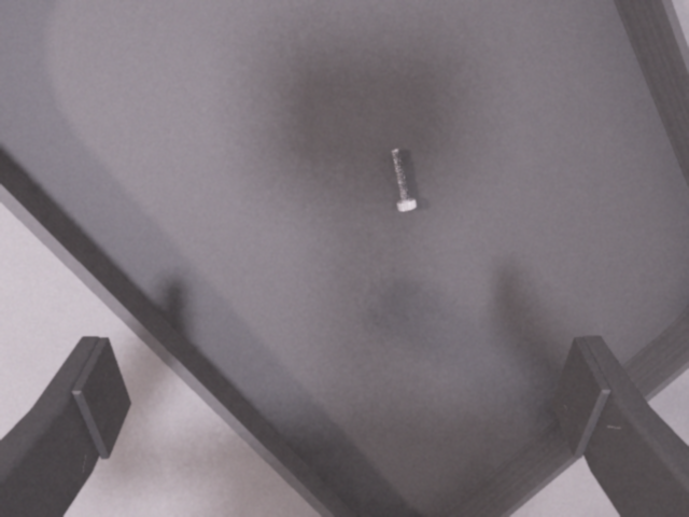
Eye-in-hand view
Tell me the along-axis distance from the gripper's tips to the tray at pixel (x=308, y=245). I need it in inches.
3.1 inches
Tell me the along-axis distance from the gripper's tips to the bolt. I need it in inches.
3.6 inches
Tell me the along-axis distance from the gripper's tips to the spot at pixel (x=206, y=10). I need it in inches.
3.9 inches
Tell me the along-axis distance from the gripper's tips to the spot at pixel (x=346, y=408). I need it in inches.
2.3 inches
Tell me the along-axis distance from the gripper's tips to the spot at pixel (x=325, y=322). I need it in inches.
2.8 inches
